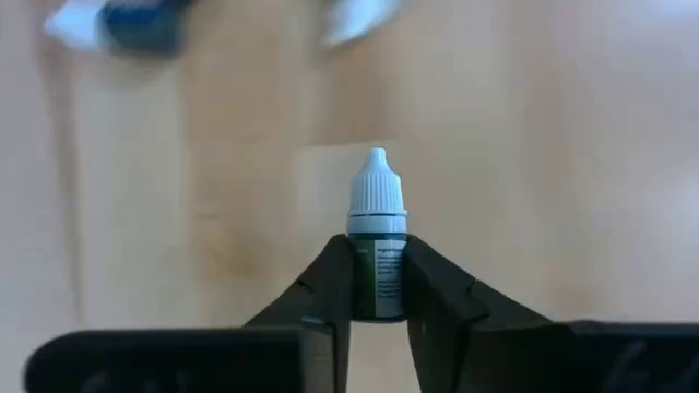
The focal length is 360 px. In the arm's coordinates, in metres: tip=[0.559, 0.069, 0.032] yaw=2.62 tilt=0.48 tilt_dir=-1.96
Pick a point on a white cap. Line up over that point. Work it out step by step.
White cap: pixel (377, 191)
Spot straight below the gripper: (381, 255)
Error right in the picture ≈ -0.002 m
Error up in the picture ≈ 0.019 m
Picture right, in the arm's axes = (cos(yaw), sin(yaw)) = (cos(2.62), sin(2.62)) = (-0.867, 0.498)
Picture up, in the arm's axes = (-sin(yaw), cos(yaw)) = (-0.498, -0.867)
Move = error right × picture right + error up × picture up = -0.002 × (-0.867, 0.498) + 0.019 × (-0.498, -0.867) = (-0.008, -0.017) m
Goal = tip + move = (0.559, 0.069) + (-0.008, -0.017) = (0.551, 0.052) m
Length of the move = √((-0.008)² + (-0.017)²) = 0.019 m
Lined up to begin with (within 0.02 m)? 0.019 < 0.02, so yes
